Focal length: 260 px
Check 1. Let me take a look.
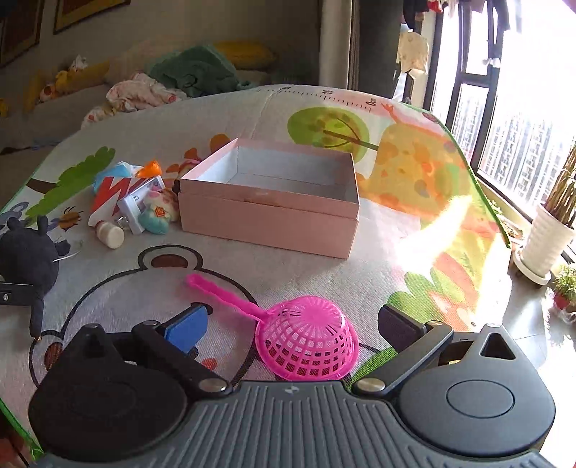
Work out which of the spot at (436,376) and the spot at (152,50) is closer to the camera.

The spot at (436,376).

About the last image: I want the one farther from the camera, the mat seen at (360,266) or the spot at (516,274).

The spot at (516,274).

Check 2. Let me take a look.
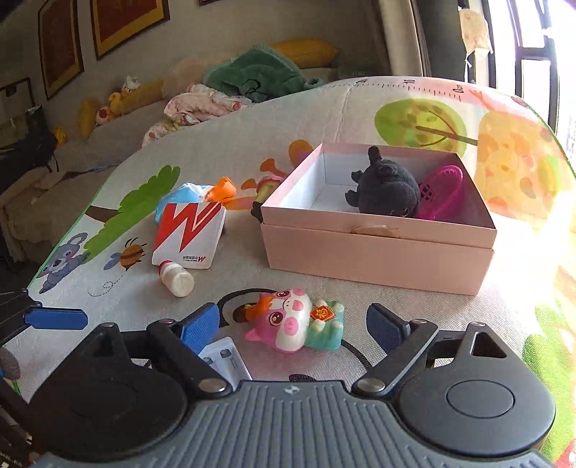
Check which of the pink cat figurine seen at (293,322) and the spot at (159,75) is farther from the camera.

The spot at (159,75).

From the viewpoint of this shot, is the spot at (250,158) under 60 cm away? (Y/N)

Y.

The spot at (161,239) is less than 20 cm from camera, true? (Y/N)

N.

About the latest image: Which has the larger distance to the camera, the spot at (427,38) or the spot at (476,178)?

The spot at (427,38).

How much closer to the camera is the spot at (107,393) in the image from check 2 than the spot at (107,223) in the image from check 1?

22.2 cm.

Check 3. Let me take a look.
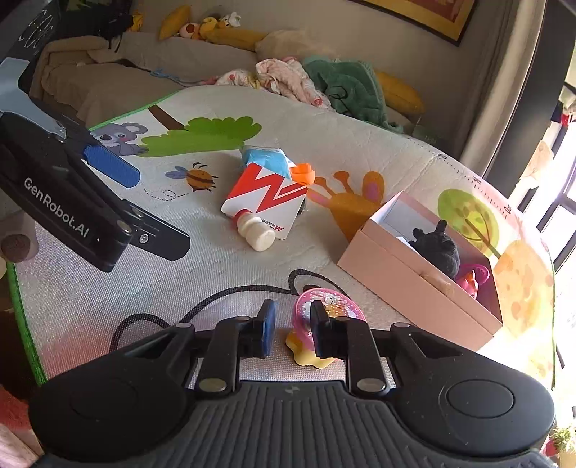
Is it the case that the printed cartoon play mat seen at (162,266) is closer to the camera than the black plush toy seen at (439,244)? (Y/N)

Y.

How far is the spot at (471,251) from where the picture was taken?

37.2 cm.

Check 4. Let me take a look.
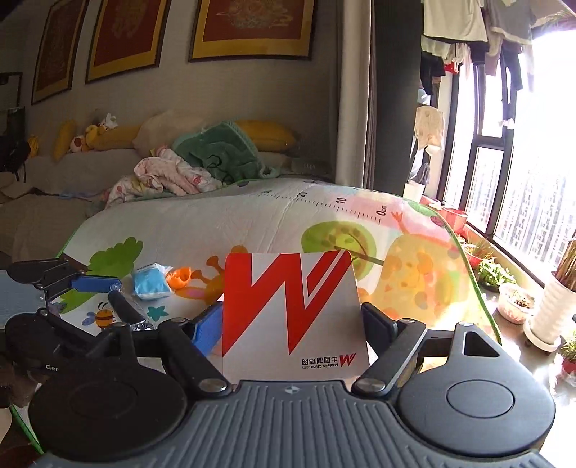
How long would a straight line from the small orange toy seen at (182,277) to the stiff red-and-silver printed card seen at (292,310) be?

44.6 cm.

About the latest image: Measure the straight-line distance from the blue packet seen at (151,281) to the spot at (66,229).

94.0 cm.

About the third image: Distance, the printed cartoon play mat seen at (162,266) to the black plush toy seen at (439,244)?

31.9 cm.

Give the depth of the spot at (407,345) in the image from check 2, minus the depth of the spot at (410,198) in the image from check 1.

-39.4 cm.

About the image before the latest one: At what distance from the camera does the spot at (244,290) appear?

22.2 cm.

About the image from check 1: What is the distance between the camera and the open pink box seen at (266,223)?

28.5 cm.

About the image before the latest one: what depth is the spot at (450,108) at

98.9 cm.

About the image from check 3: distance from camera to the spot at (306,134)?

51.2 cm.

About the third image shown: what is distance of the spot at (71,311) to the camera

13.7 cm.

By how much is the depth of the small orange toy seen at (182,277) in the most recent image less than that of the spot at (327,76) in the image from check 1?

22.9 cm.

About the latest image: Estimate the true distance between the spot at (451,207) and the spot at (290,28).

269.0 cm.

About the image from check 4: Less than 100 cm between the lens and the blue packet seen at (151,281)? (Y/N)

Y.

